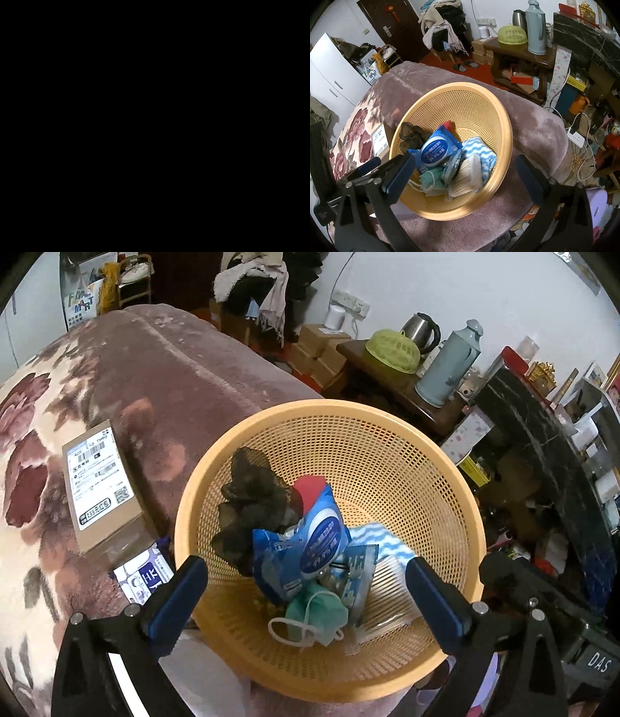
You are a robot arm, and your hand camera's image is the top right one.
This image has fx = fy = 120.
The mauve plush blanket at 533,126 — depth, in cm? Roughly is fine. 27 centimetres
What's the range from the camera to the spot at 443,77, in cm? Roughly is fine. 51 centimetres
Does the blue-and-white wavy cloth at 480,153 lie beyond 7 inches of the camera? Yes
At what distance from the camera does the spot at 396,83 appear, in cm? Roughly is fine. 64 centimetres
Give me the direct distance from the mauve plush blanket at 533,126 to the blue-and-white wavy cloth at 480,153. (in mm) 158 millimetres
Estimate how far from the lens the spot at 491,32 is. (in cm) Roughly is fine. 109 centimetres
